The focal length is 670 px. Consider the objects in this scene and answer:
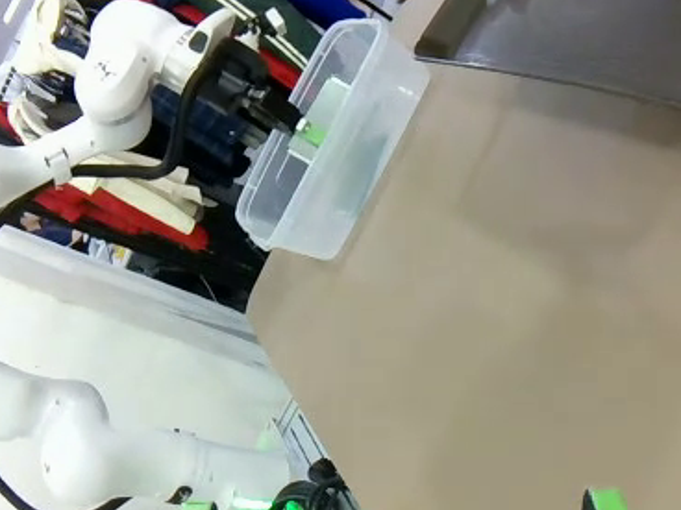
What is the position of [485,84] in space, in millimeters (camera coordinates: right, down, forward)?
(167, -203, 755)

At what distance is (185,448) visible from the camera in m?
0.962

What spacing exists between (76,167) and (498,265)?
1.803ft

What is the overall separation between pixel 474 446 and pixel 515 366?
0.078 metres

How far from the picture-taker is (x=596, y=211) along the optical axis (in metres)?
0.532

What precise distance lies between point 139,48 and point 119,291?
1.133 meters

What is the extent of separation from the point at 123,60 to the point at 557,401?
643 millimetres

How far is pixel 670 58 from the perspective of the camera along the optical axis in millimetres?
411

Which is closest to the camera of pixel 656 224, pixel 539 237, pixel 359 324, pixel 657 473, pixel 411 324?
pixel 657 473

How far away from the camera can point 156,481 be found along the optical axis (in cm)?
92.1

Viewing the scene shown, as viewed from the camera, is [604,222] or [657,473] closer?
[657,473]

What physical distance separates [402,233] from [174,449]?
1.569 ft

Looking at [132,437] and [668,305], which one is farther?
[132,437]

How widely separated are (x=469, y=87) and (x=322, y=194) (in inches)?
8.86

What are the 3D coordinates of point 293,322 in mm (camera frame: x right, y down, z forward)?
(-67, 95, 942)

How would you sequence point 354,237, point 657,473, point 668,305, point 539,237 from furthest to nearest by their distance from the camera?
point 354,237 → point 539,237 → point 668,305 → point 657,473

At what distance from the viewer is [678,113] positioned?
49.1 cm

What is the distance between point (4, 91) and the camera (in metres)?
1.557

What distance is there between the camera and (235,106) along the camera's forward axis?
85.5 cm

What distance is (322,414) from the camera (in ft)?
2.574

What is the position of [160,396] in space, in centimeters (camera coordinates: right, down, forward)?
(-52.8, 40.1, 186.6)

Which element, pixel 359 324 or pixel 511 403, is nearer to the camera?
pixel 511 403

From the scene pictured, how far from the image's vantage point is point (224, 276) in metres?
2.331
